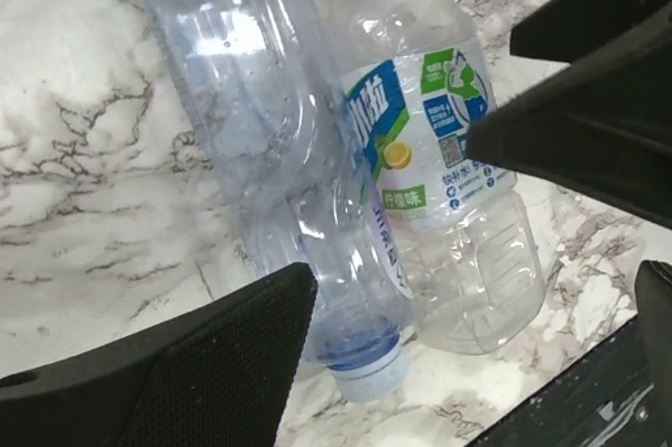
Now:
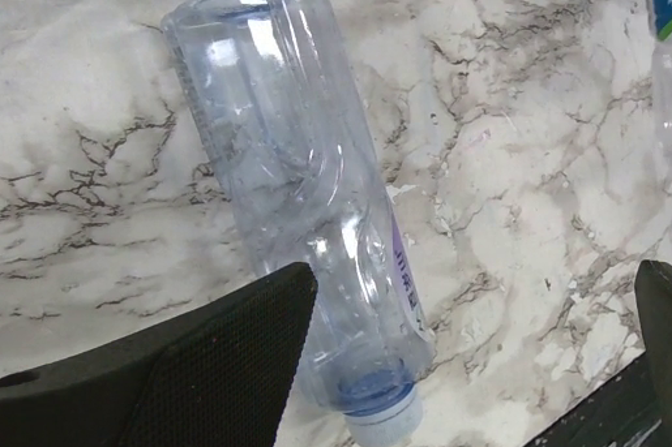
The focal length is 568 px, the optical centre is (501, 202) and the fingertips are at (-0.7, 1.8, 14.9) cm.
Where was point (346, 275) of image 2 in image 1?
[331, 240]
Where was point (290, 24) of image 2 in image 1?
out of view
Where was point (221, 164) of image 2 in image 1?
[202, 132]
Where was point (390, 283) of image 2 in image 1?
[371, 242]
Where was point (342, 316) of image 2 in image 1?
[329, 279]
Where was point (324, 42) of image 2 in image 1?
[298, 10]
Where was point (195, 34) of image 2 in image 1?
[172, 3]
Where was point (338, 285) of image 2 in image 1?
[325, 250]
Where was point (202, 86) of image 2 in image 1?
[182, 55]
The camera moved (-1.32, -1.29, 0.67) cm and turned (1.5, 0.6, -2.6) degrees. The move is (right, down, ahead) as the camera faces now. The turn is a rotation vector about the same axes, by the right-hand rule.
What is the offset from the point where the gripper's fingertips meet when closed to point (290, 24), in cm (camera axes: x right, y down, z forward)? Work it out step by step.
Same point in image 1: out of view, so can't triangulate
Depth ≈ 20.8 cm
Right of the camera = (x - centre x) × depth / focal length = (290 - 501) × 20.8 / 568 = -7.7 cm
Down from the camera = (y - centre y) × depth / focal length = (24 - 202) × 20.8 / 568 = -6.5 cm
From the fingertips = (right, down, depth) - fingertips = (-7.7, -6.5, 20.8) - (-0.7, 1.8, 14.9) = (-7.0, -8.3, 5.9) cm
Would the fingertips close on that exact spot? no
